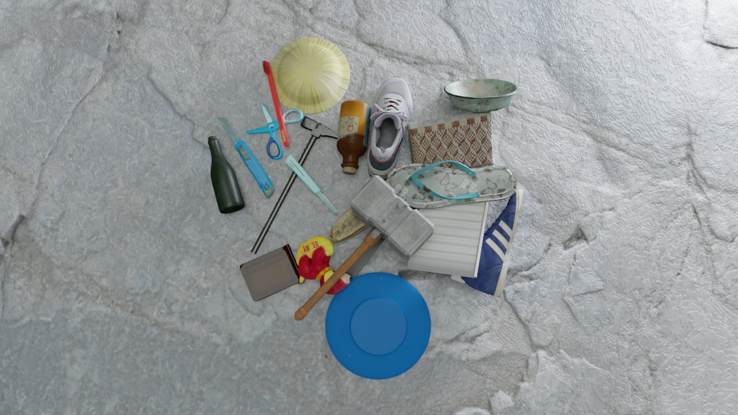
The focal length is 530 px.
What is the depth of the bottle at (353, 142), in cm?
115.9
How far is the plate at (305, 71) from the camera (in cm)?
120.0
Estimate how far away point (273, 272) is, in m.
1.14
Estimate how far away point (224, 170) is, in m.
1.13
